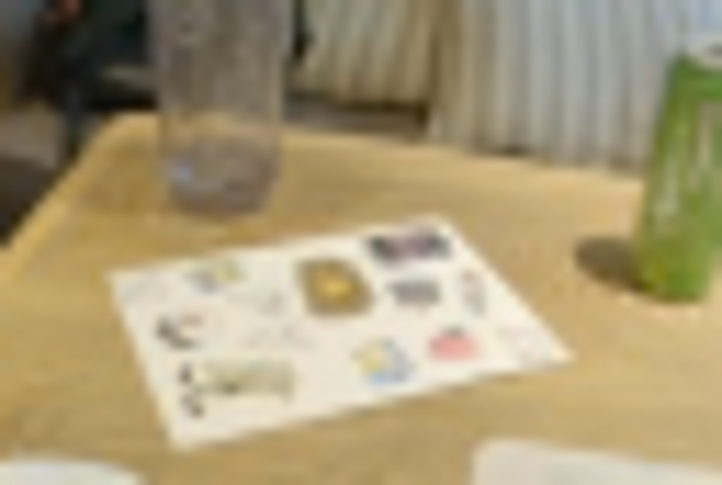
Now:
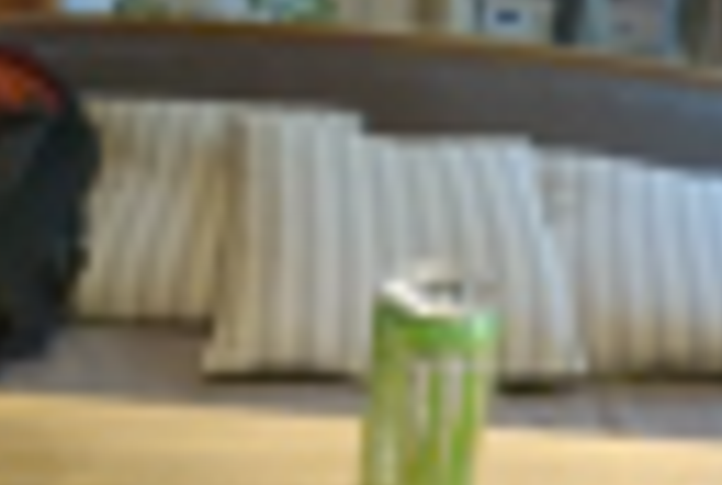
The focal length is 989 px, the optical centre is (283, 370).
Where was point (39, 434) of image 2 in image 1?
[341, 163]
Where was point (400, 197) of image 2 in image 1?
[604, 9]
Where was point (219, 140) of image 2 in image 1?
out of view
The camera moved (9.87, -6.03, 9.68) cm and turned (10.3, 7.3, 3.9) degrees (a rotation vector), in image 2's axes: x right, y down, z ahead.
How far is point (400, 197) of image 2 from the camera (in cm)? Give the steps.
Match in image 1: (604, 9)
Lens distortion: too large to triangulate
Depth ≈ 129.1 cm
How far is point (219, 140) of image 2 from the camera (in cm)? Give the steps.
Match in image 1: out of view, so can't triangulate
Depth ≈ 141.7 cm
